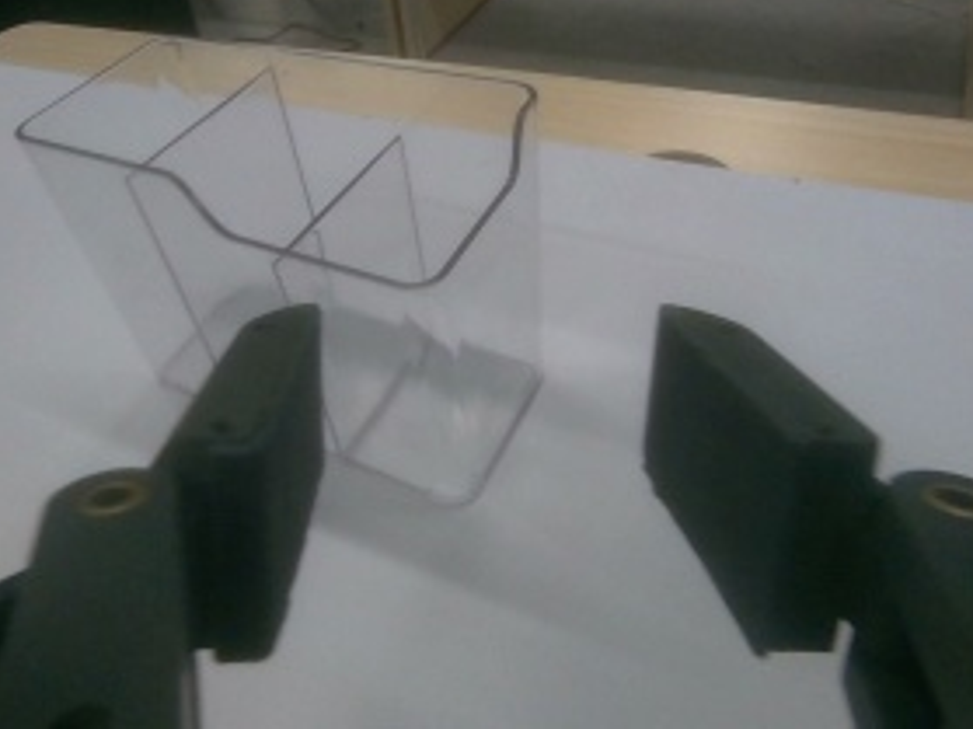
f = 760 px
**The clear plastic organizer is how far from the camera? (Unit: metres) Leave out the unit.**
0.221

